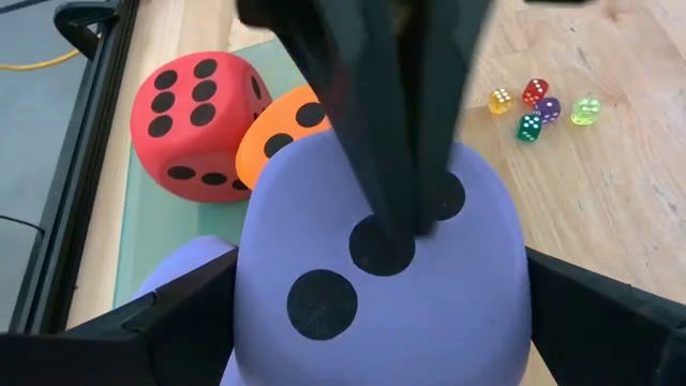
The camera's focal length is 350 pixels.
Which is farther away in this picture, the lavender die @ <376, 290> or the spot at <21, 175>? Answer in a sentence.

The spot at <21, 175> lies farther out.

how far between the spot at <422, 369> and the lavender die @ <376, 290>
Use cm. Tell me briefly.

~1.9 centimetres

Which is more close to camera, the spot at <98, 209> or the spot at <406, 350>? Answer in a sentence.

It's the spot at <406, 350>.

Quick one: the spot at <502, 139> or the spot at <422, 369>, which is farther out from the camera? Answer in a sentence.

The spot at <502, 139> is further.

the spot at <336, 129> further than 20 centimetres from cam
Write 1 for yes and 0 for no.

0

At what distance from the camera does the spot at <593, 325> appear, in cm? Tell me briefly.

About 7.3 centimetres.

